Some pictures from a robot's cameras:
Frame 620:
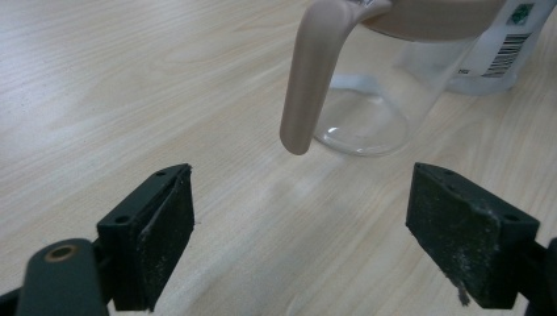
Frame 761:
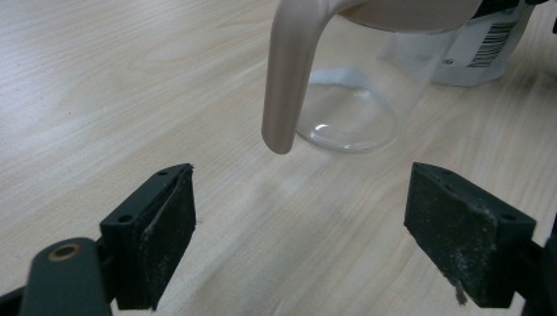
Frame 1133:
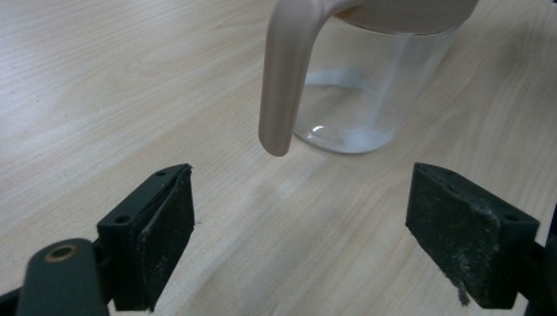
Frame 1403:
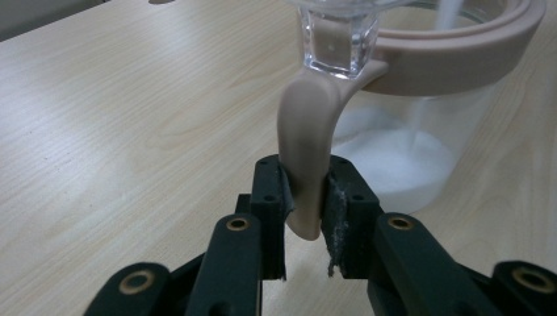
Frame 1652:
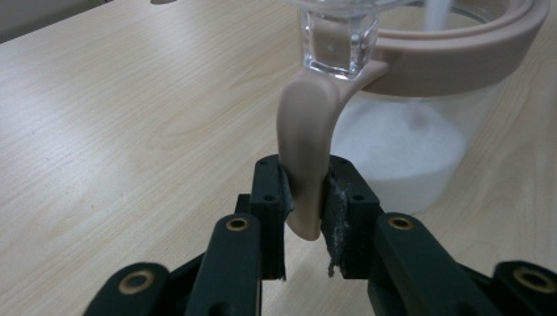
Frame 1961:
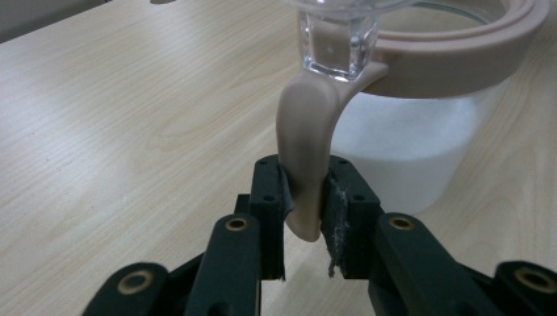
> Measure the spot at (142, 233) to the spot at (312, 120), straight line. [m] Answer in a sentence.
I'd say 0.131 m.
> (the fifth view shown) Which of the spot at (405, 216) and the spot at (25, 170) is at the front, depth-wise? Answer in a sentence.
That's the spot at (405, 216).
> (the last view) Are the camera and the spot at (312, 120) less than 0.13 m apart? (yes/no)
Yes
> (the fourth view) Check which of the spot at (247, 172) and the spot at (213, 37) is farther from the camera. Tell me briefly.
the spot at (213, 37)
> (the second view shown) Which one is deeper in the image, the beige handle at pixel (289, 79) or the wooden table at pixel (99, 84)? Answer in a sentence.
The wooden table is farther.
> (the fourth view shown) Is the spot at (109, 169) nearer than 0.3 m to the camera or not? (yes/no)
Yes
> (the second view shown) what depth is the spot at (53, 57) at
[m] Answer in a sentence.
The spot at (53, 57) sits about 0.204 m away.
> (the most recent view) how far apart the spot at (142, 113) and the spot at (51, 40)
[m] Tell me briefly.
About 0.240 m apart.
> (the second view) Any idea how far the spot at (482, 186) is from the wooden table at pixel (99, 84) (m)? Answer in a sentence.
They're about 0.246 m apart.
